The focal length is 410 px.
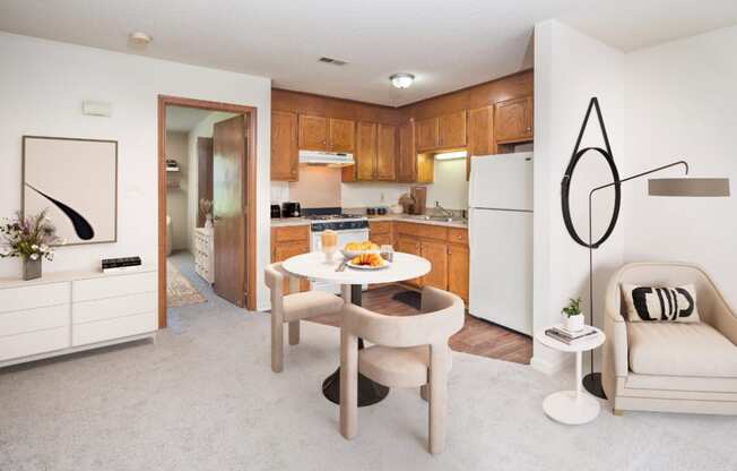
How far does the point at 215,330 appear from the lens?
380 centimetres

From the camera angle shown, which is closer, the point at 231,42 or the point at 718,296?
the point at 718,296

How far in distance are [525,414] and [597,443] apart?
15.0 inches

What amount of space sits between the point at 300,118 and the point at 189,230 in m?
4.86

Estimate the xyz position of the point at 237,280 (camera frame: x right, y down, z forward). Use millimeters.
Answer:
(-1424, 487, 4516)

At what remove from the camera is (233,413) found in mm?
2398

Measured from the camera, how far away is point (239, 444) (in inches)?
83.1

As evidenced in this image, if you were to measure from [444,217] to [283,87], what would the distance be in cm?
243

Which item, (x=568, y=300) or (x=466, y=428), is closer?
(x=466, y=428)

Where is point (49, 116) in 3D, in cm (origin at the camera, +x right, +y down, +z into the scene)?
(-252, -94, 327)

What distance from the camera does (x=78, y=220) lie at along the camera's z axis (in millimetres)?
3408

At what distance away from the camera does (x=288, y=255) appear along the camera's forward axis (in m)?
4.57

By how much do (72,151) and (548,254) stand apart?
378cm

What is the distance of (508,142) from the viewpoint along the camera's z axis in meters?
4.25

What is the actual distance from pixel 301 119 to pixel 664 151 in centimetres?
360

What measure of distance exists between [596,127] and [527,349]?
1.84 meters

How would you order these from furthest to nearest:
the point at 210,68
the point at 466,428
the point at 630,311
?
1. the point at 210,68
2. the point at 630,311
3. the point at 466,428

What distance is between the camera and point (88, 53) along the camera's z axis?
340 centimetres

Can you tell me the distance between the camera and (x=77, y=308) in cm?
310

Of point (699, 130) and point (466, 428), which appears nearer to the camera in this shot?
point (466, 428)

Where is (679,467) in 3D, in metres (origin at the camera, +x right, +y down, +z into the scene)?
(1.46, 1.08, 1.94)

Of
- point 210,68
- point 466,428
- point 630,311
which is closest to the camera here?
point 466,428

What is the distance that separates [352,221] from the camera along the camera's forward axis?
4977 millimetres
